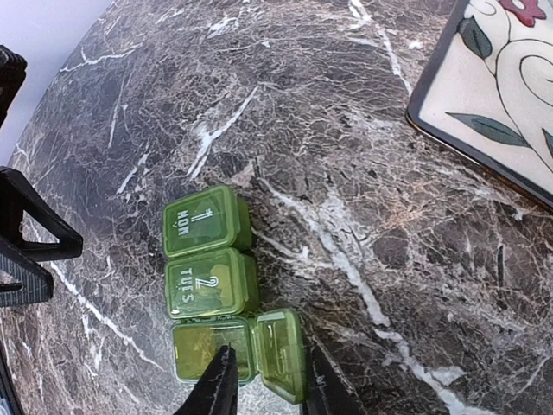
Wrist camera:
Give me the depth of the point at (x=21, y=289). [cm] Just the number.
11
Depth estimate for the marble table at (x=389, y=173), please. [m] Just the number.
0.13
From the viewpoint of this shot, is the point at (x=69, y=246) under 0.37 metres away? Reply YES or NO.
YES.
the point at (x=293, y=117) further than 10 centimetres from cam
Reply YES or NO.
YES.
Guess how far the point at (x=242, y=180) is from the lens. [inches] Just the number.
6
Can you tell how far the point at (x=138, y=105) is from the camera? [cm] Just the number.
23
